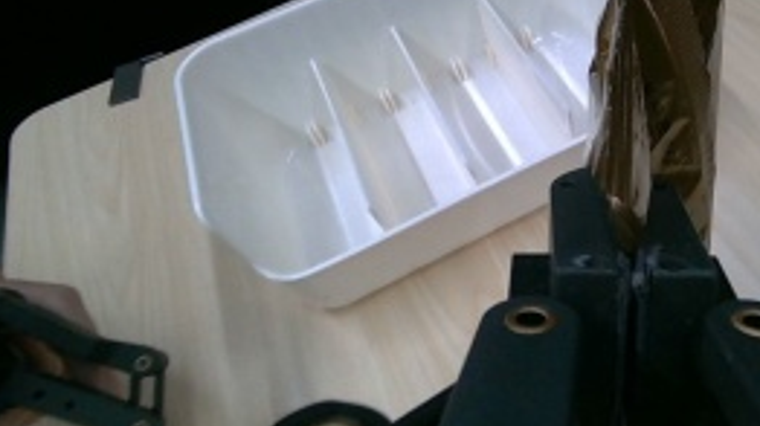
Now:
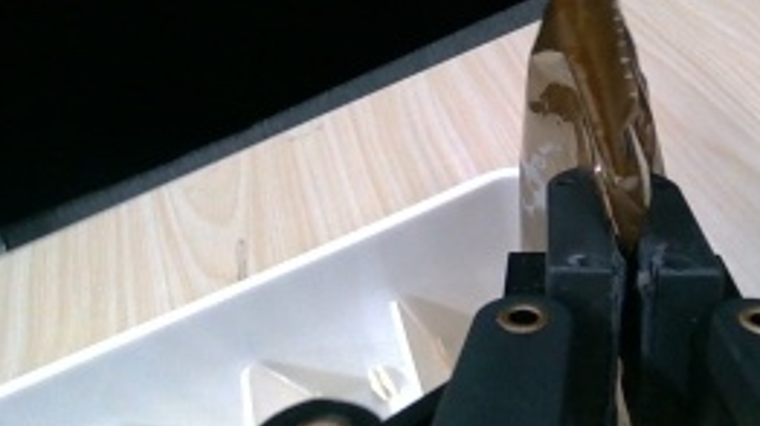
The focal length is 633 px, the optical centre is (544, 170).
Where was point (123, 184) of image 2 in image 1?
hidden
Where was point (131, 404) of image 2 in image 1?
[329, 44]
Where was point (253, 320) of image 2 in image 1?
out of view
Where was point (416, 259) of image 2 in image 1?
out of view
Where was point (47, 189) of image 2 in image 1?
hidden
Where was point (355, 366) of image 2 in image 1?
[445, 50]
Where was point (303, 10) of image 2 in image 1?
out of view
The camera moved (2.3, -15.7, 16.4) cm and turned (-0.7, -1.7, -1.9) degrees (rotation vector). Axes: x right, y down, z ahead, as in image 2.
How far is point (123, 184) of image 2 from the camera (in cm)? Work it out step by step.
In image 1: hidden, so can't triangulate
Estimated depth ≈ 95.7 cm
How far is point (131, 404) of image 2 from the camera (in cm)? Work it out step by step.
In image 1: (329, 44)
Lens distortion: small
Corrected for the turn = (329, 44) rotated by (0.7, 1.7, 1.9) degrees = (354, 30)
Shift in y = 30 - 404 = -374 px
Pixels from centre = 30 - 170 = -140 px
Depth = (focal length * move down - pixels from centre * move ahead) / shift = (633 * (-15.7) - (-140) * 16.4) / (-374) = (-9938.1 - (-2296)) / (-374) = -7642.1 / (-374) = 20.4 cm
